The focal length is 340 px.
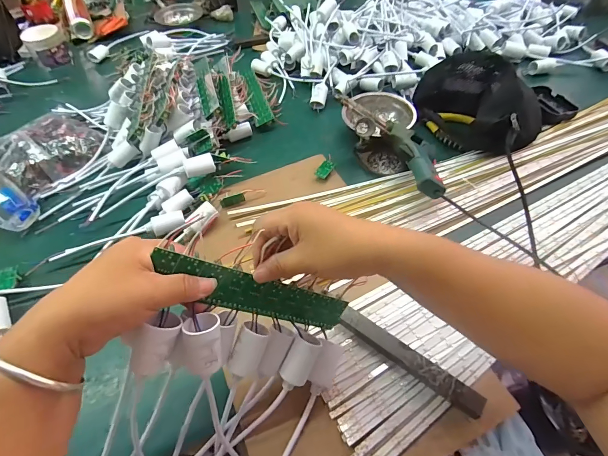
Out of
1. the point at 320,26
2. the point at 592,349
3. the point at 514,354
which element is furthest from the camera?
the point at 320,26

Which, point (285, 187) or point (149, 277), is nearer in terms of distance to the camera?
point (149, 277)

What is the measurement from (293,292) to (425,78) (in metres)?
0.492

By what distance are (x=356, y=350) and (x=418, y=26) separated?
0.737m

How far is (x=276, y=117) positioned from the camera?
0.651m

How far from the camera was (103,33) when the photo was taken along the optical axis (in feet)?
2.895

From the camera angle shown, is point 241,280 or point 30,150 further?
point 30,150

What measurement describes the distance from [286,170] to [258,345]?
326 millimetres

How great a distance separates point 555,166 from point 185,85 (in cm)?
65.5

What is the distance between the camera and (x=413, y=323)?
0.411 meters

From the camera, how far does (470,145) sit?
22.20 inches

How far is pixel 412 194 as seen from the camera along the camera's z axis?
0.508 metres

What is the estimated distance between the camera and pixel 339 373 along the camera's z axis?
385mm

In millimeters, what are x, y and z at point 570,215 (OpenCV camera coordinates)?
(379, -18, 489)

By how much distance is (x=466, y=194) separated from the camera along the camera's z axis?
1.684 ft

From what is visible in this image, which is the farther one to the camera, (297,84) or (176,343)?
(297,84)

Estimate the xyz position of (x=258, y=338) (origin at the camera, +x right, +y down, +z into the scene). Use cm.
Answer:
(-4.2, 10.2, 32.1)

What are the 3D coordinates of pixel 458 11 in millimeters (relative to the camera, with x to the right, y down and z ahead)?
(356, -501, 767)

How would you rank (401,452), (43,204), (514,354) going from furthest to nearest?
(43,204) > (401,452) > (514,354)

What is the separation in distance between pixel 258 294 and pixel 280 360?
0.245 ft

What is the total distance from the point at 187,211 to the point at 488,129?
18.51 inches

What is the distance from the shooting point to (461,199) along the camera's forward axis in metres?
0.516

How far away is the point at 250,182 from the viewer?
1.816 feet
